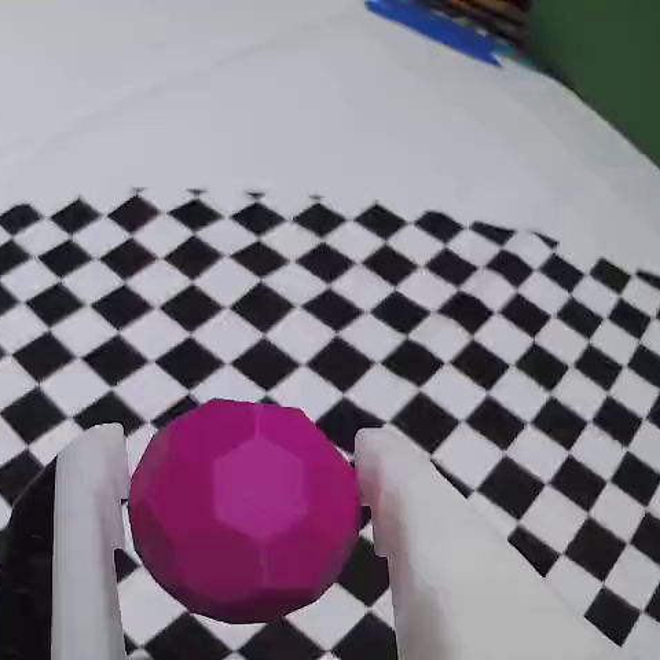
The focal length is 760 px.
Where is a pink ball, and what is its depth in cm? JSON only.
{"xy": [246, 505], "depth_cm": 10.9}
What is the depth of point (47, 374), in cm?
27.2
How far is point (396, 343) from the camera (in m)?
0.296
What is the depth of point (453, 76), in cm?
45.3
